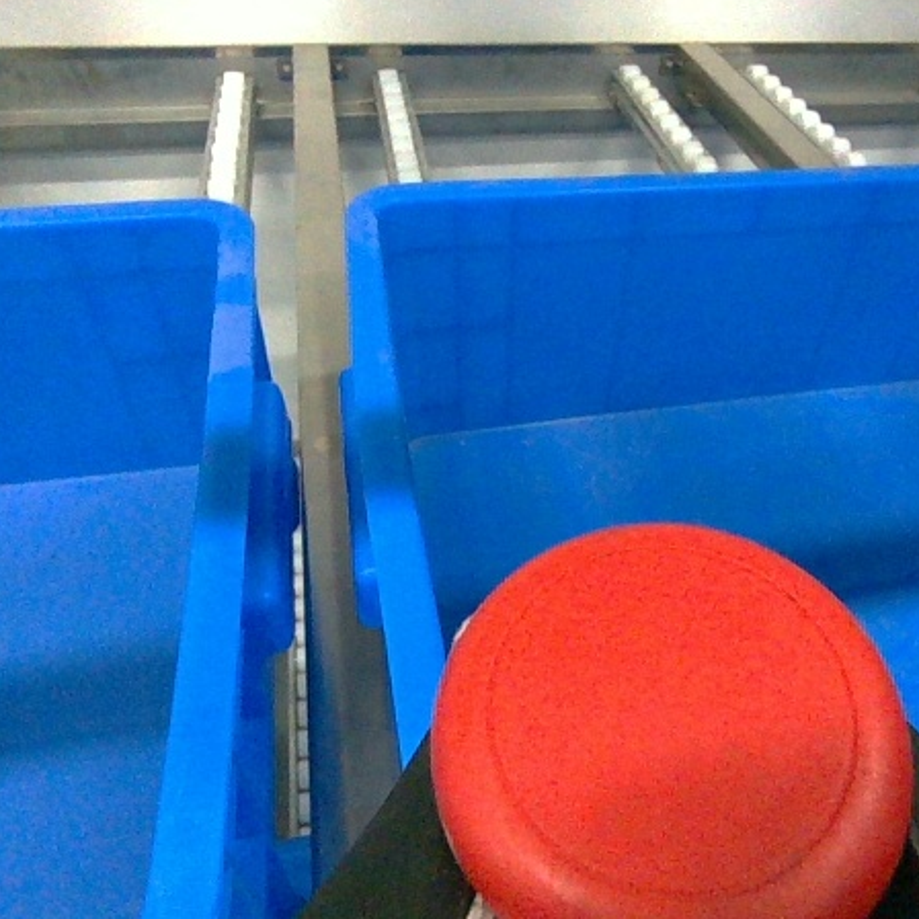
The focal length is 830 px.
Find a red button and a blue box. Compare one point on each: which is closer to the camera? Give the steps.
Red button: at (673, 723), depth ≈ 6.5 cm
Blue box: at (716, 304), depth ≈ 47.8 cm
Depths: 6.5 < 47.8
Answer: red button
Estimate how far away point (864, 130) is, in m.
1.067
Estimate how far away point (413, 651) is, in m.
0.217
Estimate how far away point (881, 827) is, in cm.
6.1
